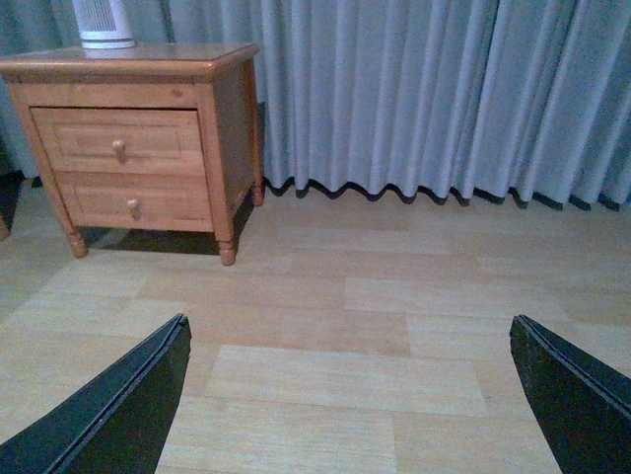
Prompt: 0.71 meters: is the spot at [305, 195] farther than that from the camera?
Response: Yes

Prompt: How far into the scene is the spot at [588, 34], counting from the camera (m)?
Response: Roughly 1.022 meters

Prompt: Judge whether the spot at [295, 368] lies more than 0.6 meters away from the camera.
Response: Yes

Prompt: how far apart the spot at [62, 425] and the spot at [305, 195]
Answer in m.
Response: Roughly 1.367 meters

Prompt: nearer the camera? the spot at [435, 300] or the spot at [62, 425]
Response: The spot at [62, 425]

